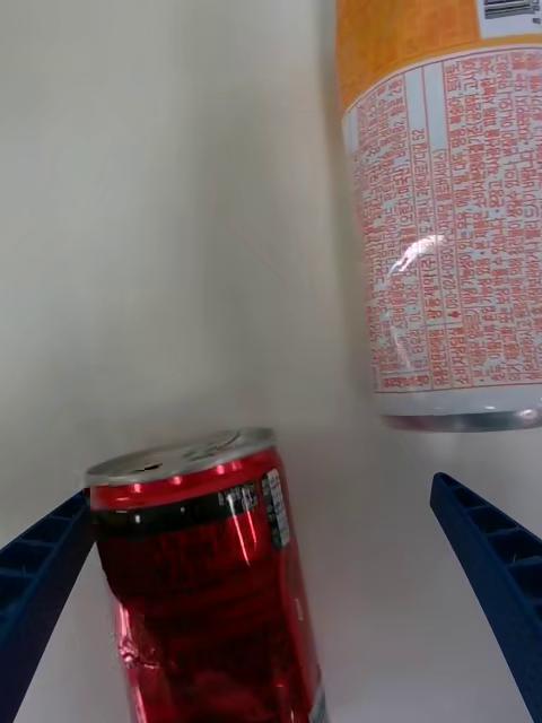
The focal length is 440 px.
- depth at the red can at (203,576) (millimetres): 98
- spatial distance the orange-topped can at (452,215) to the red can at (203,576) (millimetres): 100
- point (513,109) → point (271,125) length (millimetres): 79
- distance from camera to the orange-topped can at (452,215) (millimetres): 103
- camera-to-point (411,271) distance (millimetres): 108
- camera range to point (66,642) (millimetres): 148
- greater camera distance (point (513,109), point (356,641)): point (356,641)
